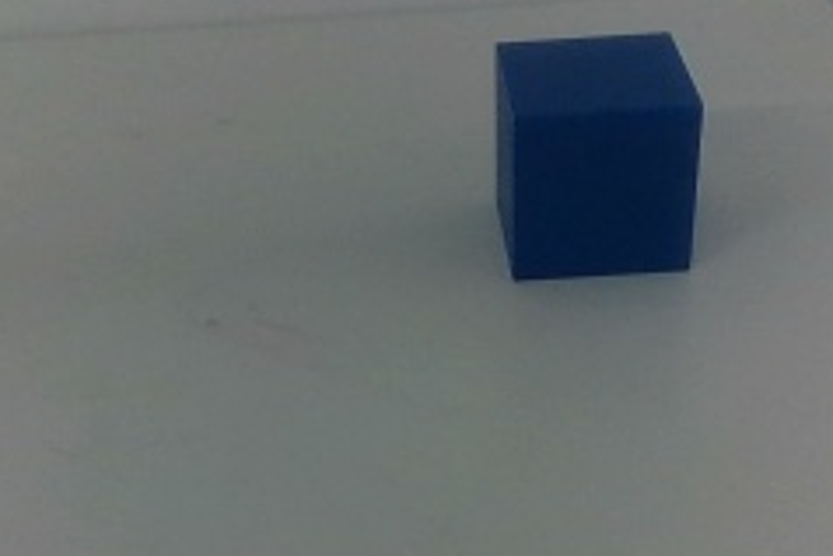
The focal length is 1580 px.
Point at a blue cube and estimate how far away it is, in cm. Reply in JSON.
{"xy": [600, 106], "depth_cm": 42.2}
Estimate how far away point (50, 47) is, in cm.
61.7
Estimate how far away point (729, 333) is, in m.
0.421
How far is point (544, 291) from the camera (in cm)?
44.4
